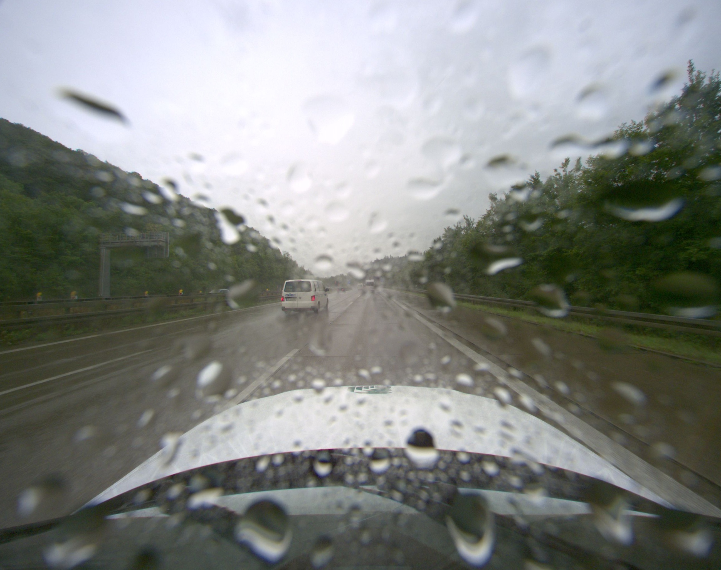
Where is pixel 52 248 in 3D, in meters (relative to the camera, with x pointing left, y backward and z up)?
(37.76, -32.51, 4.11)

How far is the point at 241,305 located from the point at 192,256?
160 feet

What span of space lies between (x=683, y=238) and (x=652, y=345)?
900cm

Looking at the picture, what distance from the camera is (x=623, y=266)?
1152cm

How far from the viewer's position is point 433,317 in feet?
39.7

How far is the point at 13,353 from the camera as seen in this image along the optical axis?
773 centimetres

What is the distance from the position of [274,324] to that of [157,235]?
33.1 m

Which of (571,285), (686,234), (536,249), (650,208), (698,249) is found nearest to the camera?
(698,249)

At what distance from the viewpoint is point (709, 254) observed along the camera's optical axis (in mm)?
8450

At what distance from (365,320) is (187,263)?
56.9 meters

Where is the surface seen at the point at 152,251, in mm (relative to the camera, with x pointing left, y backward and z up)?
(27659, -35027, 4084)

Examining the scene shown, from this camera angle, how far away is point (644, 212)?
35.6 ft

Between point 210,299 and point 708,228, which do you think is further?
point 210,299

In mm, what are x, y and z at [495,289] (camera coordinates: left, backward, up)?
(-10872, -22537, -513)

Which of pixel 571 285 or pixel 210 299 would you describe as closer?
pixel 571 285

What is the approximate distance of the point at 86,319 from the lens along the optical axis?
32.7 ft

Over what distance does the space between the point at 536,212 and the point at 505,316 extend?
887 centimetres

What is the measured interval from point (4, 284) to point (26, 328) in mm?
29034

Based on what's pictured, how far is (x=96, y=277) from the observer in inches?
1392

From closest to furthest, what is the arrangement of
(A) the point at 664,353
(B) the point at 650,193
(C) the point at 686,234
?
(A) the point at 664,353 → (C) the point at 686,234 → (B) the point at 650,193

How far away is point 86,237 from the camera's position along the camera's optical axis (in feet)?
118

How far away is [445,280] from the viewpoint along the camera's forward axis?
1695 inches

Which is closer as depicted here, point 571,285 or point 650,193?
point 650,193
